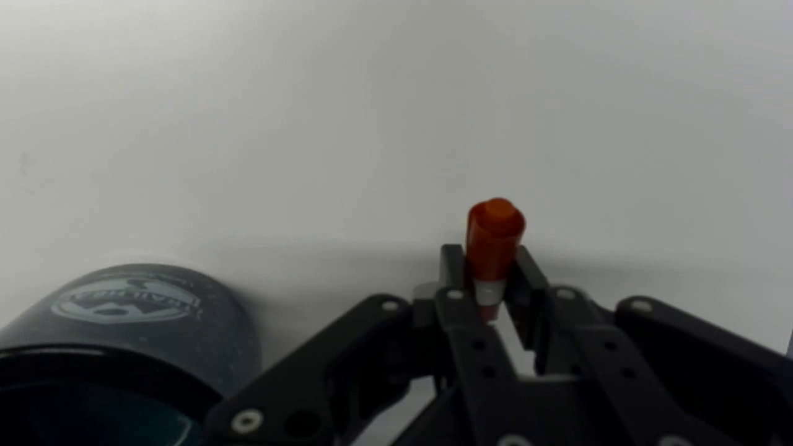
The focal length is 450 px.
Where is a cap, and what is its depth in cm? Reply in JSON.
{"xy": [494, 245], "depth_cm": 14.4}
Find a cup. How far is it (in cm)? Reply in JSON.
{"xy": [133, 306], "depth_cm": 14.1}
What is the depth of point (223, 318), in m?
0.170
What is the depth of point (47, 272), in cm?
18.3
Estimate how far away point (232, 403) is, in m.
0.087
